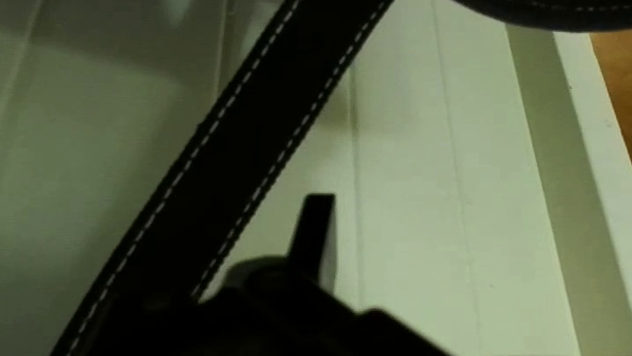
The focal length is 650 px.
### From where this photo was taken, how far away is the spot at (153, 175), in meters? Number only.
0.280

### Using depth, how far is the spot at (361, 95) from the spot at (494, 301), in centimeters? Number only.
14.7

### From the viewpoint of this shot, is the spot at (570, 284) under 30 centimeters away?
Nope

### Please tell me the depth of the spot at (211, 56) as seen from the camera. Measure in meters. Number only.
0.329

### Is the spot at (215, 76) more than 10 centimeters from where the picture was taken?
Yep

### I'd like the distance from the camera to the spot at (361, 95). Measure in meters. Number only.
0.397

